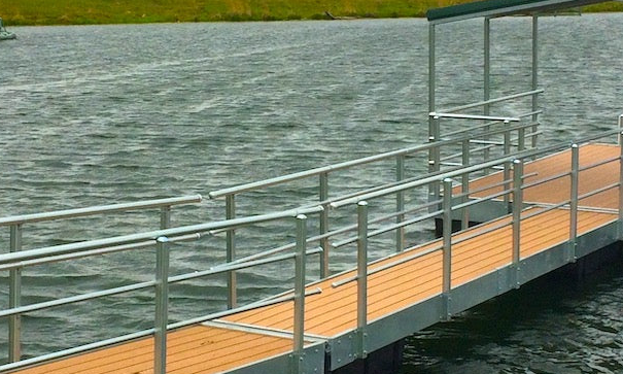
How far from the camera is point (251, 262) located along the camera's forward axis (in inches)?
414

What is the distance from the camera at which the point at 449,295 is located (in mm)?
12560

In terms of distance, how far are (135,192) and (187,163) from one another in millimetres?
3894

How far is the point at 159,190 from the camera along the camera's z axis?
80.3 ft

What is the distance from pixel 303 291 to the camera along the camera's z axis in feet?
35.0

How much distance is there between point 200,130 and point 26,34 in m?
46.2

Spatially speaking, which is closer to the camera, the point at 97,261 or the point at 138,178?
the point at 97,261

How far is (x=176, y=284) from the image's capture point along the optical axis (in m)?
17.0

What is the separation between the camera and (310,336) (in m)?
11.1

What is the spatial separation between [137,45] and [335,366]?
58459 mm

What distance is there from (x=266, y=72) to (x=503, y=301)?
37.2 meters

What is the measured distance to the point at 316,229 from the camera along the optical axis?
64.0 ft

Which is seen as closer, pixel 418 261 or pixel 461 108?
pixel 418 261

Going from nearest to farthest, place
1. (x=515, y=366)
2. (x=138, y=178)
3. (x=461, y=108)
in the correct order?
1. (x=515, y=366)
2. (x=461, y=108)
3. (x=138, y=178)

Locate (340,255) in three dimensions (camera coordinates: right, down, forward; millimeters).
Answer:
(400, 943, 18456)

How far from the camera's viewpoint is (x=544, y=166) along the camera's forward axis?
759 inches

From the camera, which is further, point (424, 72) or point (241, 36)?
point (241, 36)

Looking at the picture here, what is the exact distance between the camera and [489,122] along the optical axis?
18.5 m

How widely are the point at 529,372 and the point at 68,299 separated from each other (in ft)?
20.0

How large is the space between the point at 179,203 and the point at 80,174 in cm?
1569

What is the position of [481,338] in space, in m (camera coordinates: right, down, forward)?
(1.81, 1.61, 14.18)

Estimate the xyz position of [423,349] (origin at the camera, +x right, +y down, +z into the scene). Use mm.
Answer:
(1149, 1664, 13649)

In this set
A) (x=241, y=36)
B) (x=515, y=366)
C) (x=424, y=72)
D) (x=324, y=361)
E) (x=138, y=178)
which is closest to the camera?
(x=324, y=361)
